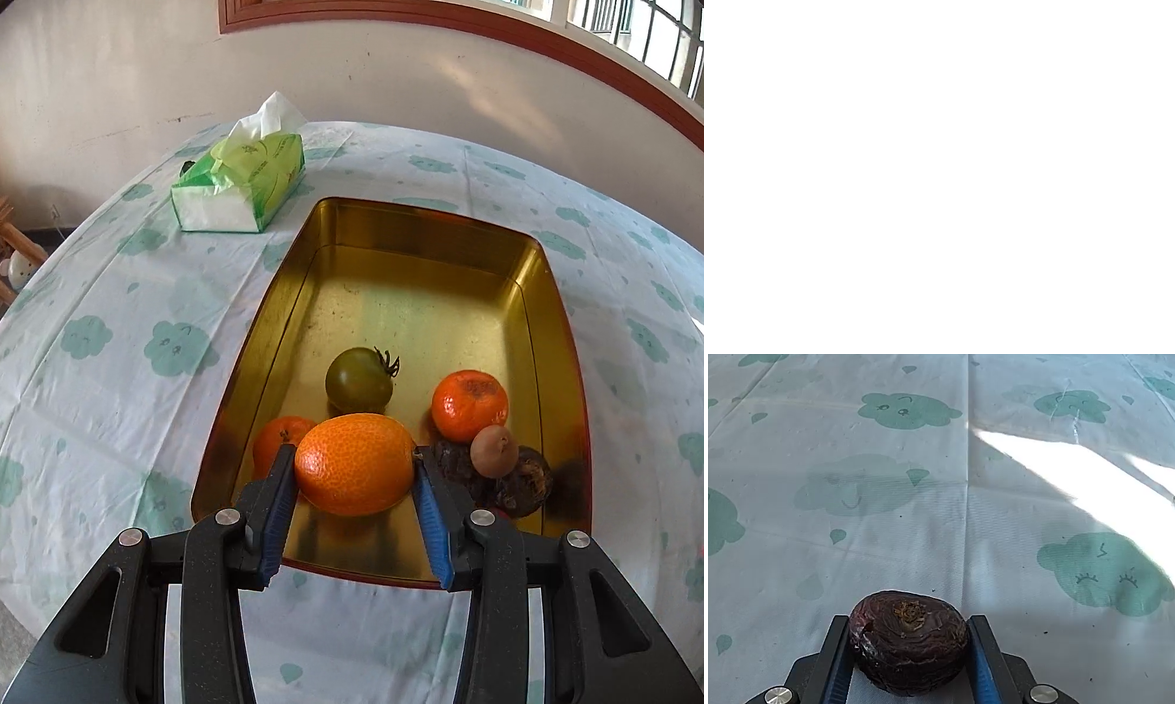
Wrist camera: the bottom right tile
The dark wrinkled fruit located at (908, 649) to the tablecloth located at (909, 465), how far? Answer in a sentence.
The distance is about 11.1 cm.
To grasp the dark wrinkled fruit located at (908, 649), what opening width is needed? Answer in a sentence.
That'd be about 3.5 cm.
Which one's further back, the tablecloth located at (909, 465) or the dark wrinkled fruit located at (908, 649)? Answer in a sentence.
It would be the tablecloth.
